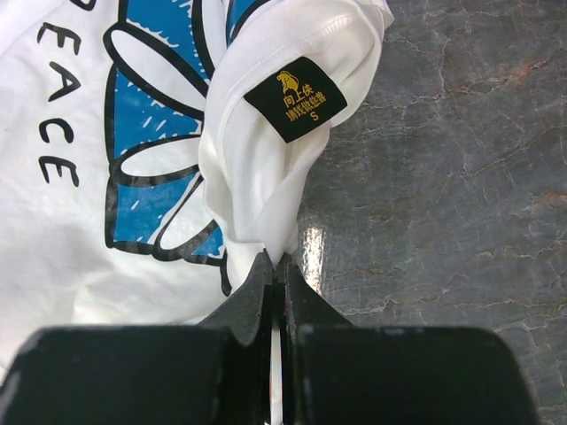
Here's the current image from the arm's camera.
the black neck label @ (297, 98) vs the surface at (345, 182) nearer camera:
The black neck label @ (297, 98).
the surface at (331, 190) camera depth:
10.3in.
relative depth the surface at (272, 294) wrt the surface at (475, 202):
-6.6in.
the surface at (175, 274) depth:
10.1in.
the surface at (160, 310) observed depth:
10.2in.
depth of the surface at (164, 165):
9.9in.
